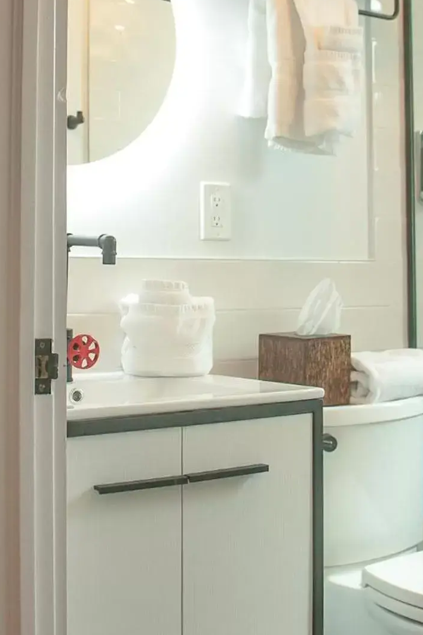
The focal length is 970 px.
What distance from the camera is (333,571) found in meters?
2.20

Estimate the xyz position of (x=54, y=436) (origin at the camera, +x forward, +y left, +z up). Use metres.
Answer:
(1.30, 0.21, -0.16)

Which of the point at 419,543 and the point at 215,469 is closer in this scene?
the point at 215,469

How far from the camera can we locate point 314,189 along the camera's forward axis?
2.51m

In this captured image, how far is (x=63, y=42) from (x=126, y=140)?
2.92ft

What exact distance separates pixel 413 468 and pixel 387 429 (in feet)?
0.47

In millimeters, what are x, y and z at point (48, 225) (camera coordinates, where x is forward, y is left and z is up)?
(1282, 217, 123)

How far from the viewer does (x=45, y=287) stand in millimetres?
1280

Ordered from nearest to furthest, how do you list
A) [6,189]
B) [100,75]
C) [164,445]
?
[6,189]
[164,445]
[100,75]

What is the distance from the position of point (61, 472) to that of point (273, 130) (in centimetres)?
119

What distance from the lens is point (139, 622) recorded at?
5.52ft

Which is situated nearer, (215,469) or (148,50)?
(215,469)

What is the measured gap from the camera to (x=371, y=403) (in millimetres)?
2223

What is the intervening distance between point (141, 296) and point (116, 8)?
2.20 ft

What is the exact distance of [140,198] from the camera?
2.20 meters

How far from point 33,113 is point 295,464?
0.93 meters

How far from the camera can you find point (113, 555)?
5.41 feet

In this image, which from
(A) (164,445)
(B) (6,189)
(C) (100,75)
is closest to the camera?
(B) (6,189)

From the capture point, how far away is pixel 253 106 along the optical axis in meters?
2.32

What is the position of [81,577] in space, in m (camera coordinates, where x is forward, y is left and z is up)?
(1.62, 0.21, -0.42)

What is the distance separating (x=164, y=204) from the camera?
2.24 m

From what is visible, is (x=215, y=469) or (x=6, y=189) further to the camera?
(x=215, y=469)

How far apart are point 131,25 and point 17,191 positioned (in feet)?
3.44
